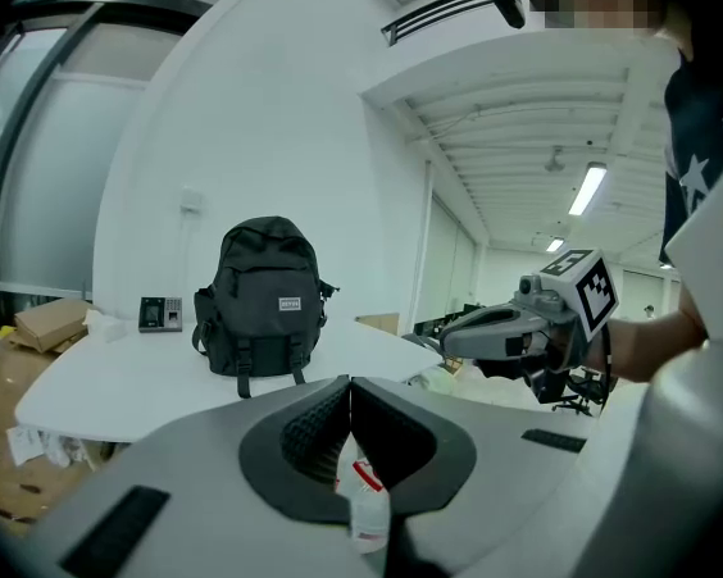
Prompt: Which is farther out, point column 444, row 145 or the backpack at column 260, row 315?
a) point column 444, row 145
b) the backpack at column 260, row 315
Response: a

Prompt: What's the depth of point column 518, row 214 in this frame?
a) 200 centimeters
b) 299 centimeters
Response: b

Prompt: What is the depth value of point column 310, row 221?
a) 53 centimeters
b) 103 centimeters
c) 14 centimeters
d) 28 centimeters
Response: b

Prompt: What is the depth value of point column 359, row 130?
a) 116 centimeters
b) 53 centimeters
c) 24 centimeters
Response: a

Prompt: If you stretched a string from point column 518, row 214 straight to the backpack at column 260, row 315, how long would it be?
a) 1746 centimeters
b) 218 centimeters
c) 872 centimeters
d) 436 centimeters
Response: d

Prompt: Determine the additional camera distance of point column 460, row 176 over point column 250, row 141.
a) 112 centimeters
b) 174 centimeters
Response: b

